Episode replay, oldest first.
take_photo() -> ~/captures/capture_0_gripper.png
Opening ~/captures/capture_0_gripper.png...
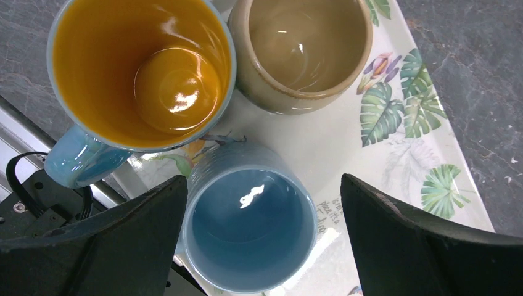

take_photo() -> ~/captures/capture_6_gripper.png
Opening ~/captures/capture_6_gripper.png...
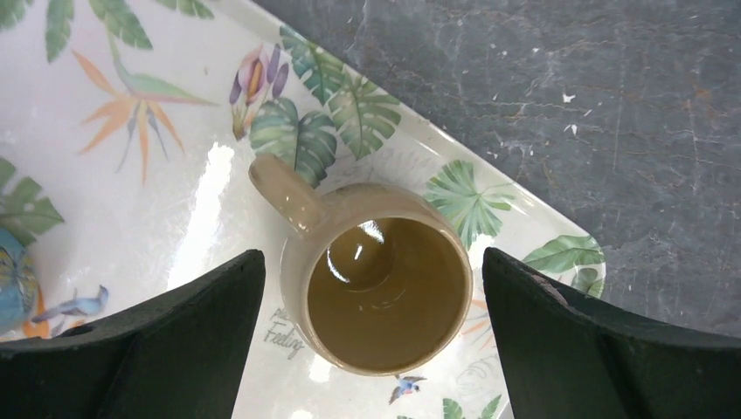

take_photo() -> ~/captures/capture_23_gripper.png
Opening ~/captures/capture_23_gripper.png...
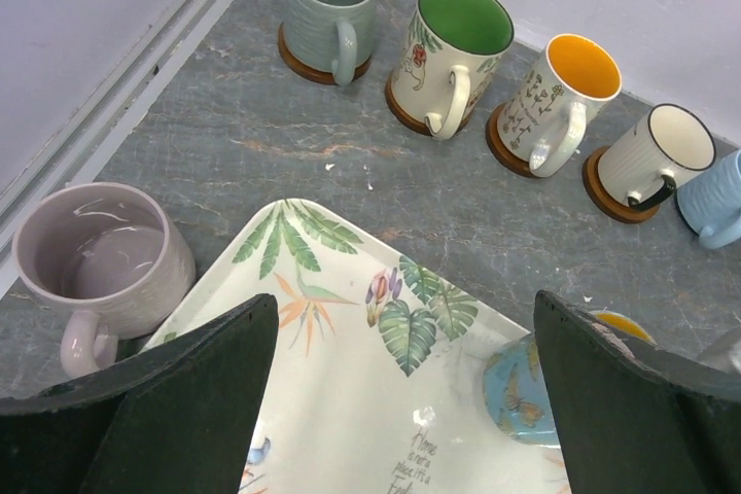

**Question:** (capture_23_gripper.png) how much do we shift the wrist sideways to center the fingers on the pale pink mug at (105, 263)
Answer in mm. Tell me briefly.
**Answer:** My estimate is 248 millimeters to the left.

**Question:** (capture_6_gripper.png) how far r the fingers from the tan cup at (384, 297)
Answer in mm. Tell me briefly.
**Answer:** Close to 88 millimeters.

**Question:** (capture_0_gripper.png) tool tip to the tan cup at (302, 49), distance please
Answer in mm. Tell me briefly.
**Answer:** The gap is 153 millimeters.

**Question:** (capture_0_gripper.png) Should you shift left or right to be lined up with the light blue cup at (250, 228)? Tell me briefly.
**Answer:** Left, that's it.

